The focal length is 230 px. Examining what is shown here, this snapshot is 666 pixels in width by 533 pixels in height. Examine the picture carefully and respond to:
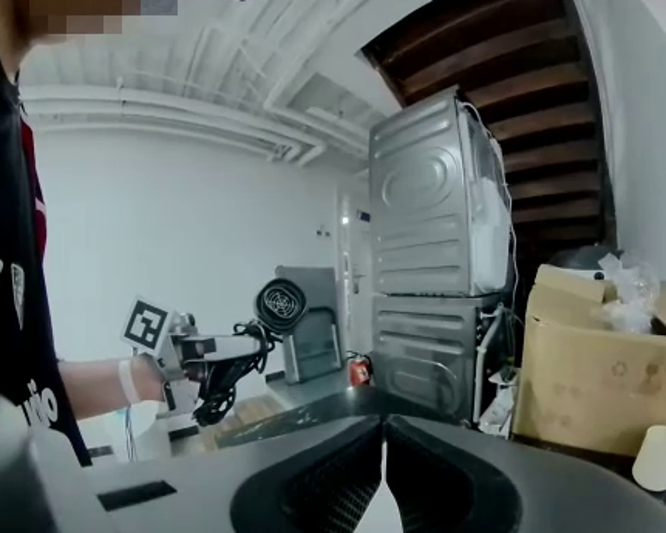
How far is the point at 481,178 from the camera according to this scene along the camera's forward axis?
775 mm

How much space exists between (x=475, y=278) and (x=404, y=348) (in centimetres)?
42.0

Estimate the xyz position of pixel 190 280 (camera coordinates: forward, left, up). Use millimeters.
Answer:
(1930, 1206, -91)

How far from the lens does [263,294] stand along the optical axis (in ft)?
0.98

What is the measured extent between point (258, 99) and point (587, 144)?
8.487 ft

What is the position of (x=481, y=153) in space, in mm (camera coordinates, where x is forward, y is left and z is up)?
(809, -584, 494)

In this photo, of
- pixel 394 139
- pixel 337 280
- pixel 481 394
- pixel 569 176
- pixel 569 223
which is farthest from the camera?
pixel 337 280

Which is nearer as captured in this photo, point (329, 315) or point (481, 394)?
point (481, 394)

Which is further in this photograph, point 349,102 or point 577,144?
point 349,102

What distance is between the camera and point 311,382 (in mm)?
2098

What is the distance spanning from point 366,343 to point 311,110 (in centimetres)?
241.5

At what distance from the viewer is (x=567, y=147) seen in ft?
3.44

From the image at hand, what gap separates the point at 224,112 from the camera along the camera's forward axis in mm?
1692

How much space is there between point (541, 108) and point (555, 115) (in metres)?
0.11

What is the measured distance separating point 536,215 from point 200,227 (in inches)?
115.70

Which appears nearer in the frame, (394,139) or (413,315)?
(413,315)

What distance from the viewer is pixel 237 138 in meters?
2.13

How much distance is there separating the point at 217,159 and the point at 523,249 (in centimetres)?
304.2

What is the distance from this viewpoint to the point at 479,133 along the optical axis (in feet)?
2.71

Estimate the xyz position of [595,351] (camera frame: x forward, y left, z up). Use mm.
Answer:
(226, -447, -137)

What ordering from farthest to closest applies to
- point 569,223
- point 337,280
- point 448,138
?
point 337,280 > point 569,223 > point 448,138

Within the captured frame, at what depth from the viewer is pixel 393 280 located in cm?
97.0

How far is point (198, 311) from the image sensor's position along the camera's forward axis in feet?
6.32
